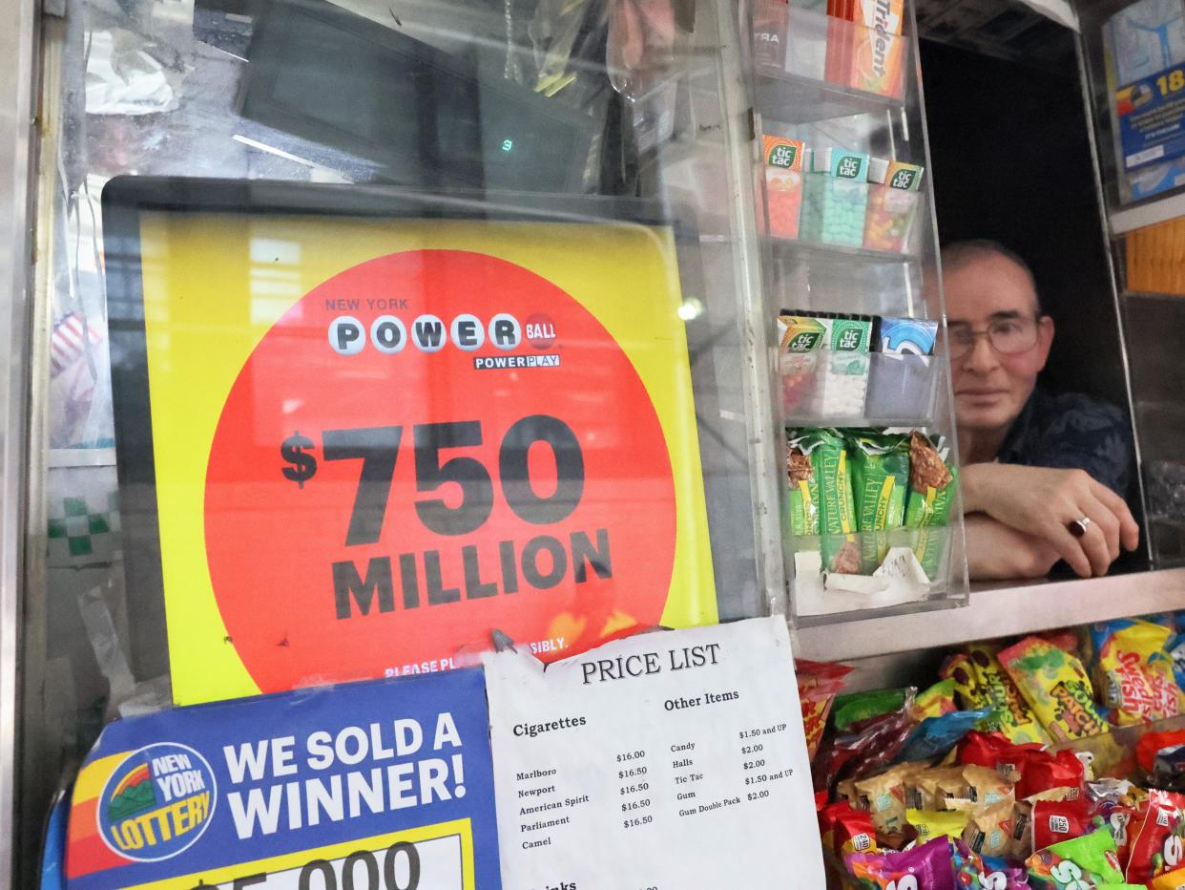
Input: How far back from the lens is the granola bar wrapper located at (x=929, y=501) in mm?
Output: roughly 805 mm
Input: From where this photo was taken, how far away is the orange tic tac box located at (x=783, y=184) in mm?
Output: roughly 780 mm
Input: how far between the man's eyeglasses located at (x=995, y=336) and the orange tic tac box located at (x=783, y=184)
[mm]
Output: roughly 564 mm
